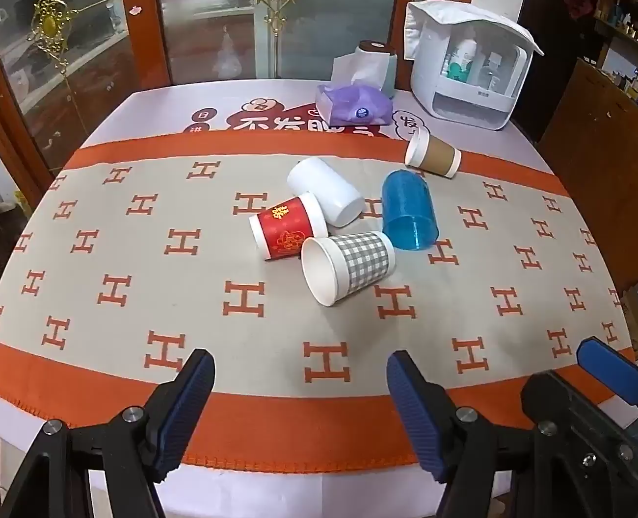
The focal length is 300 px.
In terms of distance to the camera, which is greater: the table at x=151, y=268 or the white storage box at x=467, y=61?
The white storage box.
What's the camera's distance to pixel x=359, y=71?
~51.9 centimeters.
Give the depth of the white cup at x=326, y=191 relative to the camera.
~37.6 centimeters.
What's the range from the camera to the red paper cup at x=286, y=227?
~33.3 centimeters.
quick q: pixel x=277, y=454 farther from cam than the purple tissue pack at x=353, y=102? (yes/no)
No.
